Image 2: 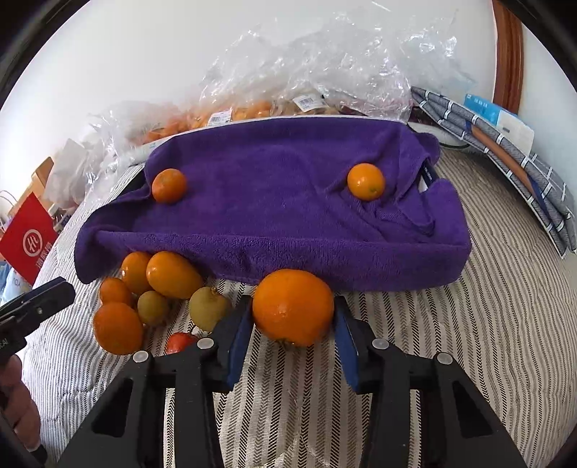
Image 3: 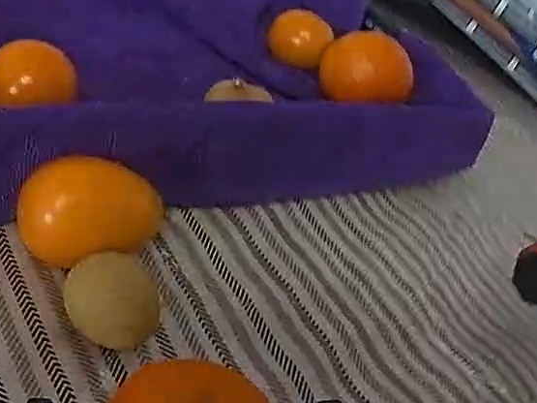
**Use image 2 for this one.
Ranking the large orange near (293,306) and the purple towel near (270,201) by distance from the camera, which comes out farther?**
The purple towel

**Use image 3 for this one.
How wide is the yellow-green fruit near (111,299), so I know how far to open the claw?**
Approximately 2.4 centimetres

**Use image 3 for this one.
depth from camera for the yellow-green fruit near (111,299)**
Approximately 14.4 centimetres

